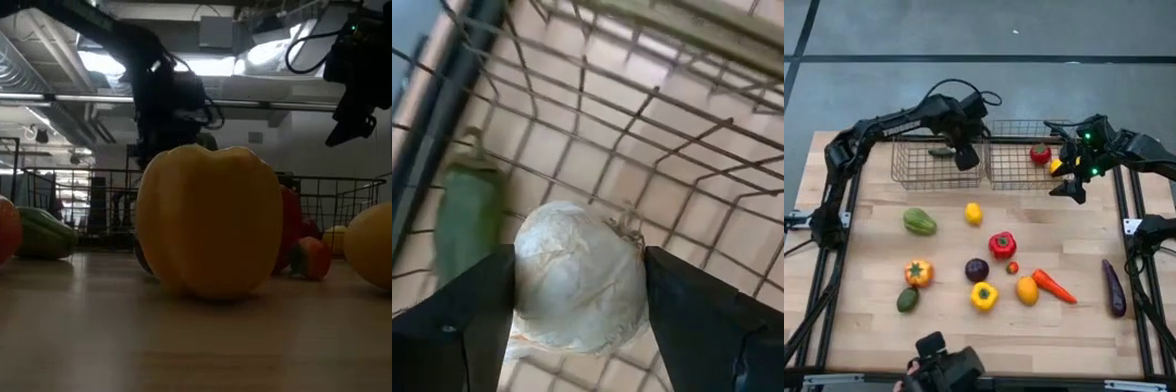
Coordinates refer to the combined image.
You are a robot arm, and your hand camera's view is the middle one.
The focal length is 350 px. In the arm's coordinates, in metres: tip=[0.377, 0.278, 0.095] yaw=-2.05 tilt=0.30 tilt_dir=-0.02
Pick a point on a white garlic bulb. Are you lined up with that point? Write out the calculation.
White garlic bulb: at (579, 276)
Going straight down, the gripper lands at: (583, 261)
Offset right in the picture ≈ -0.001 m
Offset up in the picture ≈ 0.000 m
Picture right, in the arm's axes = (cos(yaw), sin(yaw)) = (cos(-2.05), sin(-2.05)) = (-0.461, -0.887)
Picture up, in the arm's axes = (-sin(yaw), cos(yaw)) = (0.887, -0.461)
Move = offset right * picture right + offset up * picture up = -0.001 * (-0.461, -0.887) + 0.000 * (0.887, -0.461) = (0.000, 0.001) m
New position = tip + move = (0.377, 0.278) + (0.000, 0.001) = (0.377, 0.279) m
Distance to move = sqrt(0.000^2 + 0.001^2) = 0.001 m
Lined up (within 0.02 m)? 0.001 < 0.02, so yes
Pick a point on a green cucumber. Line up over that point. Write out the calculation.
Green cucumber: at (467, 219)
Going straight down, the gripper lands at: (583, 261)
Offset right in the picture ≈ -0.065 m
Offset up in the picture ≈ 0.002 m
Picture right, in the arm's axes = (cos(yaw), sin(yaw)) = (cos(-2.05), sin(-2.05)) = (-0.461, -0.887)
Picture up, in the arm's axes = (-sin(yaw), cos(yaw)) = (0.887, -0.461)
Move = offset right * picture right + offset up * picture up = -0.065 * (-0.461, -0.887) + 0.002 * (0.887, -0.461) = (0.032, 0.057) m
New position = tip + move = (0.377, 0.278) + (0.032, 0.057) = (0.409, 0.335) m
Distance to move = sqrt(0.032^2 + 0.057^2) = 0.065 m
Lined up before moving (within 0.02 m)? 0.065 >= 0.02, so no
